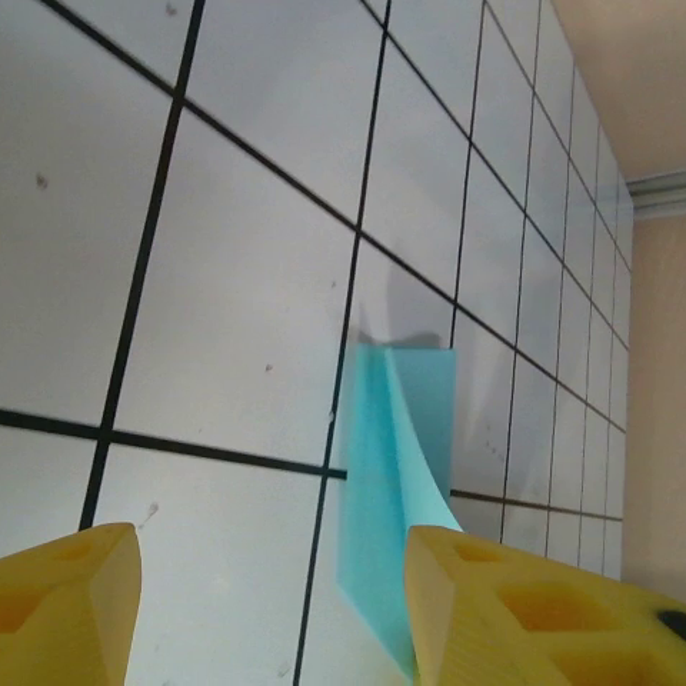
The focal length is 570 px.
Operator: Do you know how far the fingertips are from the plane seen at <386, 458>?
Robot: The fingertips are 165 millimetres from the plane seen at <386, 458>.
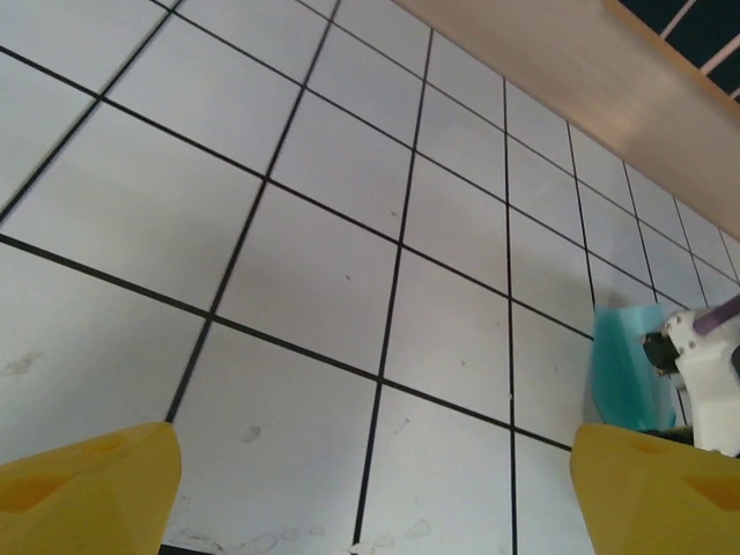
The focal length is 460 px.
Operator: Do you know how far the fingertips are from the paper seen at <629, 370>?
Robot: The fingertips are 342 millimetres from the paper seen at <629, 370>.
